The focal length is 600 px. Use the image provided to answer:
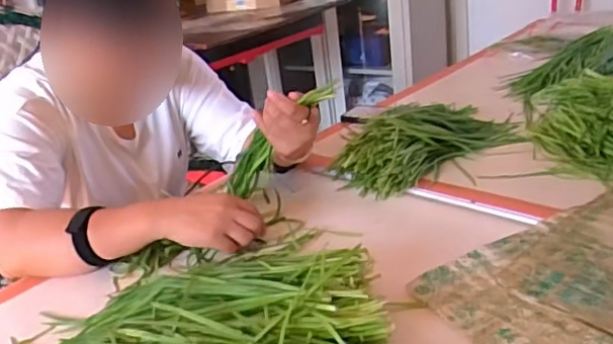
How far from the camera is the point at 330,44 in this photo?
105.22 inches

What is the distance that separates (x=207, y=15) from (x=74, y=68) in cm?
165.5

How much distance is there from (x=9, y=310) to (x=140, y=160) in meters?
0.37

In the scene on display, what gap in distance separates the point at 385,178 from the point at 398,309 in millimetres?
276

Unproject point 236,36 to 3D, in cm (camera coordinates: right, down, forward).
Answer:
(-23.6, -45.4, 201.6)

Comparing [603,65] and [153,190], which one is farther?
[603,65]

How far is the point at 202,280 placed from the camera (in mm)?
602

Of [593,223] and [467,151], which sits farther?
[467,151]

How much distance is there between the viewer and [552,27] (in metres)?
1.43

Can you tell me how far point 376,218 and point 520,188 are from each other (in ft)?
0.66

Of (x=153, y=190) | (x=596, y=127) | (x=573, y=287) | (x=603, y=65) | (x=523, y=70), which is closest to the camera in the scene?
(x=573, y=287)

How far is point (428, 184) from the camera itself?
0.86 m

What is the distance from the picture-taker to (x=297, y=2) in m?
2.54

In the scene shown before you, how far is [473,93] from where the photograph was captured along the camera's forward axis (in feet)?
4.03

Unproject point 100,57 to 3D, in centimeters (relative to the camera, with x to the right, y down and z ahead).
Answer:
(-31.5, -17.6, 91.8)

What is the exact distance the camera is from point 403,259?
69.9 cm

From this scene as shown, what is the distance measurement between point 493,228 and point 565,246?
0.302ft

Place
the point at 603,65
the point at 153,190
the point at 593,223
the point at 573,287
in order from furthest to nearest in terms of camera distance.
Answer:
the point at 603,65 → the point at 153,190 → the point at 593,223 → the point at 573,287

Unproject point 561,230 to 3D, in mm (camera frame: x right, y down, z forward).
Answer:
(296, 68, 697)

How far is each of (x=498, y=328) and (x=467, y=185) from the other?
0.30m

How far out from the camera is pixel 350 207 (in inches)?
32.55

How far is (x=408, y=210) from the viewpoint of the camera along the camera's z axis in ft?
2.65
